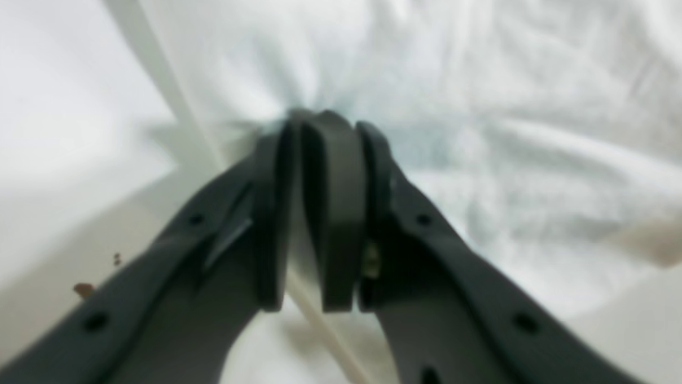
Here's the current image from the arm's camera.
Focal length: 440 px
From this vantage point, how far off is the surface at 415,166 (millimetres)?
The camera is 133 millimetres from the surface at 415,166.
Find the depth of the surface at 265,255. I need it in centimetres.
That's 8.8 centimetres.
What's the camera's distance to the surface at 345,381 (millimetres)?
122 millimetres.
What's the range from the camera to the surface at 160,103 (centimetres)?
Its depth is about 10.2 centimetres.
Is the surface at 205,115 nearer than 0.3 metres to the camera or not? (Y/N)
Y
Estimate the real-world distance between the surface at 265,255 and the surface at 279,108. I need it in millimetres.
About 44 millimetres apart.
